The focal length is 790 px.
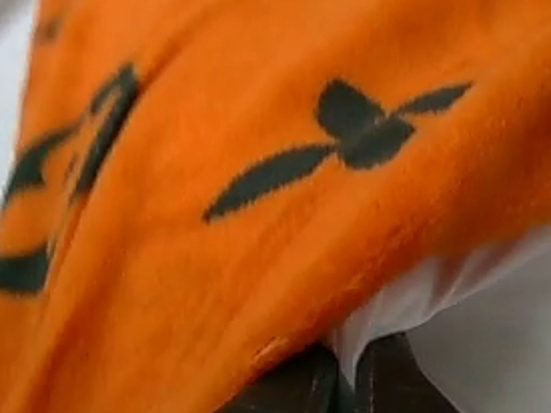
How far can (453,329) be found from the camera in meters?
0.312

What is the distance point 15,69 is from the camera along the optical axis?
647 millimetres

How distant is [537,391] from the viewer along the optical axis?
29.3 centimetres

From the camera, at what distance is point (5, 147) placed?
1.970ft

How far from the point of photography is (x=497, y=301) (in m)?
0.310

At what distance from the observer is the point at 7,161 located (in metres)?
0.591
